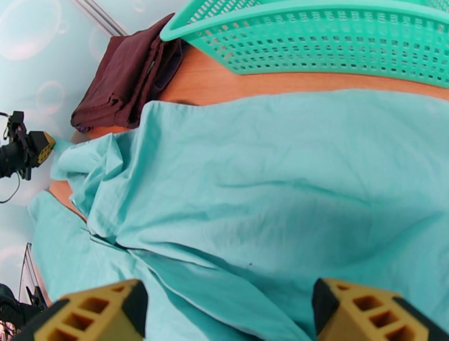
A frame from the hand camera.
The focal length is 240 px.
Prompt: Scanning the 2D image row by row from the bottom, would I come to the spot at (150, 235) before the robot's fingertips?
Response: No.

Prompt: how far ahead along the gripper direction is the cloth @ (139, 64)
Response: About 29.1 centimeters along the axis.

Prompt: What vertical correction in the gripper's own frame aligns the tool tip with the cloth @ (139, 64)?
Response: Shift 9.3 centimeters up.

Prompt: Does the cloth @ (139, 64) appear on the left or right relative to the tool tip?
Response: My answer: left.

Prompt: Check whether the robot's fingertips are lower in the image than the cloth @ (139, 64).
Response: Yes.

